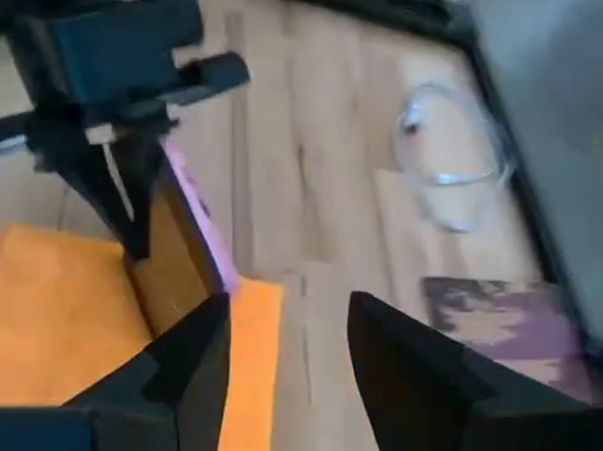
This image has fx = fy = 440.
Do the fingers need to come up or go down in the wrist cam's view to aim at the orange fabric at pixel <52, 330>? Down
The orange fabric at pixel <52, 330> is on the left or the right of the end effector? Left
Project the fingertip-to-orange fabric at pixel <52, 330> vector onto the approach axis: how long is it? Approximately 146 mm
